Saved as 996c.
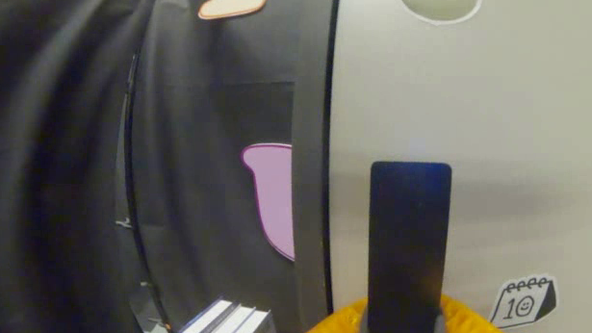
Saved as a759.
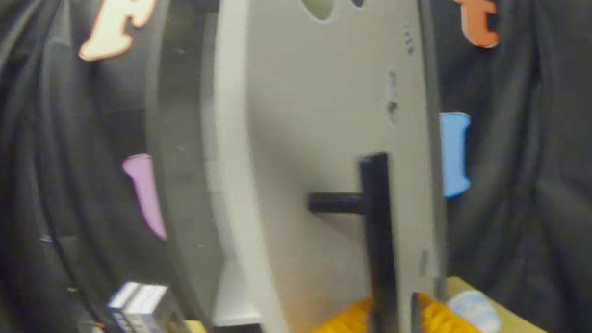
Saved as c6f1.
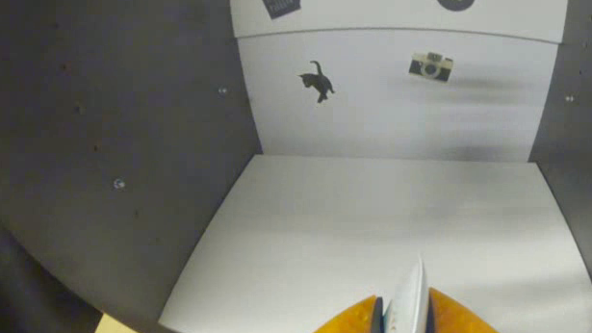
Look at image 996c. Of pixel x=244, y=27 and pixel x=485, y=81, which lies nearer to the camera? Comparing how far pixel x=244, y=27 and pixel x=485, y=81 are from the camera, the nearer is pixel x=485, y=81.
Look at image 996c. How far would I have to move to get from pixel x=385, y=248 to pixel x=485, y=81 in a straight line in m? A straight line from pixel x=385, y=248 to pixel x=485, y=81 would be 0.098 m long.
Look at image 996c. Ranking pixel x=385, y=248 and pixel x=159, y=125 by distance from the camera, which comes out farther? Of the pair pixel x=385, y=248 and pixel x=159, y=125, the one farther out is pixel x=159, y=125.
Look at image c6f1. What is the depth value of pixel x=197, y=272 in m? The distance from the camera to pixel x=197, y=272 is 0.251 m.
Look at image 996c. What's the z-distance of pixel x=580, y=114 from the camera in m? Looking through the camera, pixel x=580, y=114 is about 0.108 m away.
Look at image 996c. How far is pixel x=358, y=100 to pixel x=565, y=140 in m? The segment joining pixel x=358, y=100 and pixel x=565, y=140 has a length of 0.106 m.
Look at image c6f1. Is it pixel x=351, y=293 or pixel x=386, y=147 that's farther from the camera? Checking pixel x=351, y=293 against pixel x=386, y=147, the farther from the camera turns out to be pixel x=386, y=147.
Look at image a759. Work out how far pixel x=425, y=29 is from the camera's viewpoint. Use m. Pixel x=425, y=29 is at a depth of 0.360 m.
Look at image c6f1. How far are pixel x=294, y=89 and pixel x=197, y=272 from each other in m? The distance from pixel x=294, y=89 to pixel x=197, y=272 is 0.239 m.
